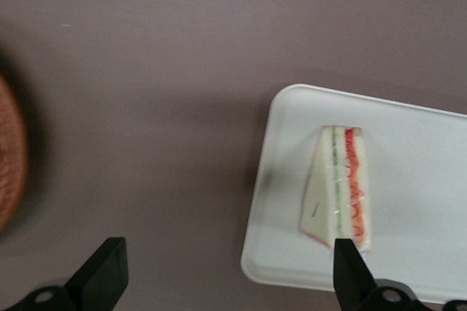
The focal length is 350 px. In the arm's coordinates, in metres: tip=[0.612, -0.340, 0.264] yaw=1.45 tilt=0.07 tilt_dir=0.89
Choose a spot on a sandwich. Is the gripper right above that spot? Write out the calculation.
Sandwich: at (339, 198)
Spot straight below the gripper: (235, 129)
Error right in the picture ≈ 0.109 m
Error up in the picture ≈ -0.063 m
Picture right, in the arm's axes = (cos(yaw), sin(yaw)) = (cos(1.45), sin(1.45)) = (0.121, 0.993)
Picture up, in the arm's axes = (-sin(yaw), cos(yaw)) = (-0.993, 0.121)
Move = error right · picture right + error up · picture up = 0.109 · (0.121, 0.993) + (-0.063) · (-0.993, 0.121) = (0.076, 0.101) m
Goal = tip + move = (0.612, -0.340) + (0.076, 0.101) = (0.688, -0.239) m
Length of the move = √(0.076² + 0.101²) = 0.126 m
Lined up (within 0.02 m)? 0.126 ≥ 0.02, so no
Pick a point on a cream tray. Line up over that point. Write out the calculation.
Cream tray: at (457, 208)
Spot straight below the gripper: (235, 129)
Error right in the picture ≈ 0.294 m
Error up in the picture ≈ -0.114 m
Picture right, in the arm's axes = (cos(yaw), sin(yaw)) = (cos(1.45), sin(1.45)) = (0.121, 0.993)
Picture up, in the arm's axes = (-sin(yaw), cos(yaw)) = (-0.993, 0.121)
Move = error right · picture right + error up · picture up = 0.294 · (0.121, 0.993) + (-0.114) · (-0.993, 0.121) = (0.149, 0.278) m
Goal = tip + move = (0.612, -0.340) + (0.149, 0.278) = (0.761, -0.062) m
Length of the move = √(0.149² + 0.278²) = 0.315 m
Lined up to begin with (within 0.02 m)? 0.315 ≥ 0.02, so no
